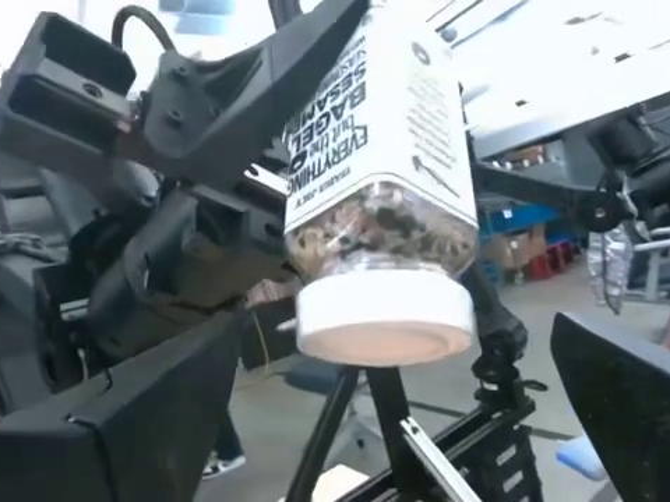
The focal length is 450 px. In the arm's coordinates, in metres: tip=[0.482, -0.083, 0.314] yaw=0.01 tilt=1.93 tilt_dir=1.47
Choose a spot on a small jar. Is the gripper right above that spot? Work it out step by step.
Small jar: at (381, 207)
Where the gripper would land: (403, 334)
Error right in the image ~ 0.003 m
Error up in the image ~ 0.003 m
Image right, in the arm's axes = (cos(yaw), sin(yaw)) = (cos(0.01), sin(0.01)) = (1.000, 0.010)
Image up, in the arm's axes = (-sin(yaw), cos(yaw)) = (-0.010, 1.000)
Move = error right * image right + error up * image up = 0.003 * (1.000, 0.010) + 0.003 * (-0.010, 1.000) = (0.003, 0.003) m
Target = tip + move = (0.482, -0.083) + (0.003, 0.003) = (0.485, -0.080) m
Length of the move = sqrt(0.003**2 + 0.003**2) = 0.004 m
Lined up (within 0.02 m)? 0.004 < 0.02, so yes
